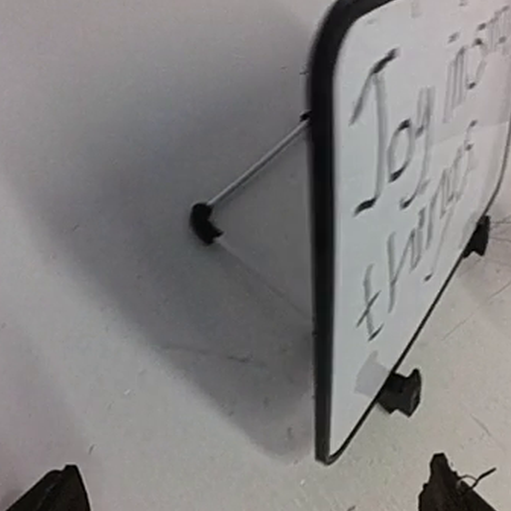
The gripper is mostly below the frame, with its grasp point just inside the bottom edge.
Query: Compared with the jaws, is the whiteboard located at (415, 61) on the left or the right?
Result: right
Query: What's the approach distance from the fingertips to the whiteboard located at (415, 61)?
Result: roughly 106 mm
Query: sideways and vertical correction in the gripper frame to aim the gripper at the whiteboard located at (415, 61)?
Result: right: 52 mm, then up: 70 mm
